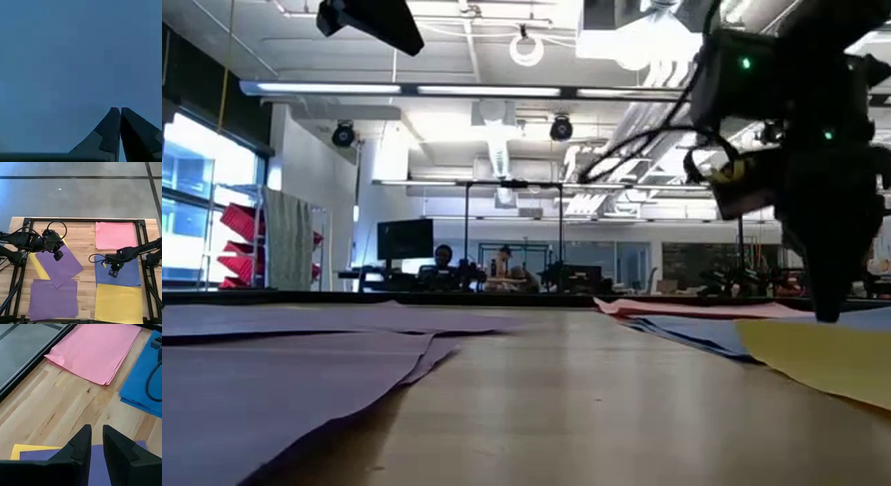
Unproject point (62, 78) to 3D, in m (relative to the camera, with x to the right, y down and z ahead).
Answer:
(-0.012, -0.001, 0.122)

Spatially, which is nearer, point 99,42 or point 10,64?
point 99,42

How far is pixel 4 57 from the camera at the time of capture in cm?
13.0

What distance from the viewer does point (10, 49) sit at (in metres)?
0.127

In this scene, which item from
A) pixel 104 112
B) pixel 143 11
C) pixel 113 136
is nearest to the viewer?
pixel 113 136

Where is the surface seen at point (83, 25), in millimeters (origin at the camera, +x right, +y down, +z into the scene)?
(2, -33, 109)

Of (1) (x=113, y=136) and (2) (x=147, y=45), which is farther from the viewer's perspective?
(2) (x=147, y=45)

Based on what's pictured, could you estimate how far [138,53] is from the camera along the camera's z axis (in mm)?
104

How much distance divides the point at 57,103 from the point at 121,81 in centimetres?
4.7

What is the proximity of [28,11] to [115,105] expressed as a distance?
0.079 m

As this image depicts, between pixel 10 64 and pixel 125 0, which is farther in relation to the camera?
pixel 10 64

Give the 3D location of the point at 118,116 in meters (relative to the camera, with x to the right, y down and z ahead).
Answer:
(0.018, 0.017, 0.088)

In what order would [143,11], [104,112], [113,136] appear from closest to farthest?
[113,136]
[143,11]
[104,112]

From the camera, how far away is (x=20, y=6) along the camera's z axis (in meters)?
0.117

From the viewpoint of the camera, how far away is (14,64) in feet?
0.425

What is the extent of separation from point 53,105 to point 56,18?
0.057 meters

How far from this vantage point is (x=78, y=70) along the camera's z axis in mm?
118

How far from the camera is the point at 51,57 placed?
120mm

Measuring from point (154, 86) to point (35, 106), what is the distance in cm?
8.2

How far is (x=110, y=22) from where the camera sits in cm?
10.4

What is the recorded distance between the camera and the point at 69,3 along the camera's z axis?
0.108 m

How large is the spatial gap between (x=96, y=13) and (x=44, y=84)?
0.057 meters
